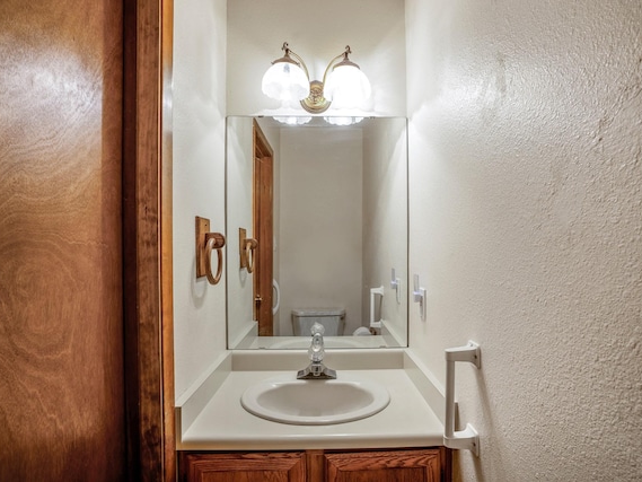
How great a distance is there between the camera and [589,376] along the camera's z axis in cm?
48

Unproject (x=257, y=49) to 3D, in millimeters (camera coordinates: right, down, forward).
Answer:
(-285, -871, 1619)

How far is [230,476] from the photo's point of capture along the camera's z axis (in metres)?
1.02

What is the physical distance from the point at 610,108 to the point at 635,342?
0.29 metres

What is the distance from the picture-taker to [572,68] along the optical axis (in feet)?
1.67

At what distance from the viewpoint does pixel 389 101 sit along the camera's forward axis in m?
1.62

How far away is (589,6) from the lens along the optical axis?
0.47m

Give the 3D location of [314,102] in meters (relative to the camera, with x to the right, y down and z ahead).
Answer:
(-0.03, -0.63, 1.62)

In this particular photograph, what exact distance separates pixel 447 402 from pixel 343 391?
59 centimetres

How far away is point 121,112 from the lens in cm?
91

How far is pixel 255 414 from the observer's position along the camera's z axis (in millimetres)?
1139

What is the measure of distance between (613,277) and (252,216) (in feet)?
4.58

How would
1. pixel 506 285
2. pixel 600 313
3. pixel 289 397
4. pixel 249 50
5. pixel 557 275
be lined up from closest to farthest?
pixel 600 313 < pixel 557 275 < pixel 506 285 < pixel 289 397 < pixel 249 50

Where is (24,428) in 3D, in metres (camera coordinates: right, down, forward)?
(-0.53, 0.33, 0.65)

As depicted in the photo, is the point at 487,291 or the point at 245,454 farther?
the point at 245,454

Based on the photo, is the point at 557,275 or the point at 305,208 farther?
the point at 305,208

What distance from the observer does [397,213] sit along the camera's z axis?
159 cm

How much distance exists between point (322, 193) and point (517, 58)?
1051 mm

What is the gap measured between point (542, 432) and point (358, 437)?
0.56m

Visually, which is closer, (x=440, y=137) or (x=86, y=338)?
(x=86, y=338)

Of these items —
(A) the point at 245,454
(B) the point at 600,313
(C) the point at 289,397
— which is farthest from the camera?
(C) the point at 289,397

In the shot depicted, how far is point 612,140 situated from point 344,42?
146 cm

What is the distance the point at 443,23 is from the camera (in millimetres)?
1065
